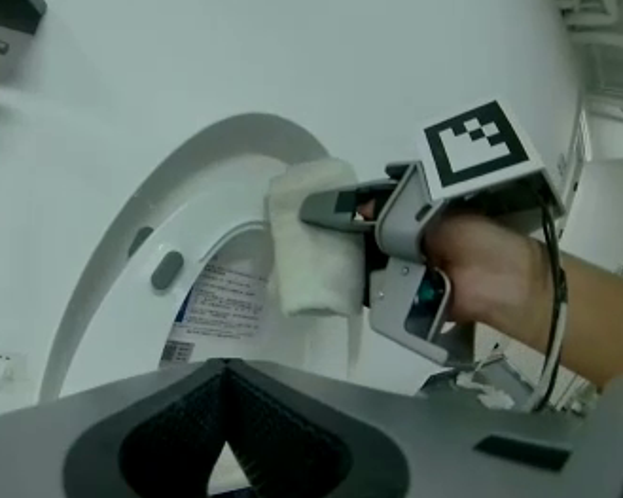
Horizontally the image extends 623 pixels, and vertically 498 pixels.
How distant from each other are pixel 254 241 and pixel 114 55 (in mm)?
337

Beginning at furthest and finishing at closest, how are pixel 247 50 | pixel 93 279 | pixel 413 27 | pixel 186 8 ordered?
pixel 413 27, pixel 247 50, pixel 186 8, pixel 93 279

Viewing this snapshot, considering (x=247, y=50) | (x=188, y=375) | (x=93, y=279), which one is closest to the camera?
(x=188, y=375)

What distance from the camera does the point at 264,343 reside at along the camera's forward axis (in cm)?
39.6

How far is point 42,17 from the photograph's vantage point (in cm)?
19.6

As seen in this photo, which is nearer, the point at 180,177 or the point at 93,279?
the point at 93,279

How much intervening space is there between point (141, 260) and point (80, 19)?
1.205 ft

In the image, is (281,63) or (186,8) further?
(281,63)

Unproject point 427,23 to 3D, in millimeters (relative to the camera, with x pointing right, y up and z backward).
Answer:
(320, 531, -597)

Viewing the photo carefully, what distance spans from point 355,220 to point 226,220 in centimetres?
13.3

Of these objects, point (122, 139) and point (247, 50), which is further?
point (247, 50)

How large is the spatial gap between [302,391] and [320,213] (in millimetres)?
171

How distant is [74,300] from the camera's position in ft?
0.564

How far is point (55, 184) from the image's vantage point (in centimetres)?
29.5

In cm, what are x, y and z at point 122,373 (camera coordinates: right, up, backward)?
(-15.7, -11.6, -20.2)

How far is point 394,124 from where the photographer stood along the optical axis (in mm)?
640

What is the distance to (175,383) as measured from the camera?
0.270ft

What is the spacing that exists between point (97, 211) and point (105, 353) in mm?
265

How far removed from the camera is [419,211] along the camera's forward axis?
17.4 cm

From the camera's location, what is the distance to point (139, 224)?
24.3 cm

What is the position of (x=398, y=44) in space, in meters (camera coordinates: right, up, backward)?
(0.221, 0.443, -0.568)

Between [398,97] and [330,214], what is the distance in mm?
530

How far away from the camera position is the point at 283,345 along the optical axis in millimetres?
420
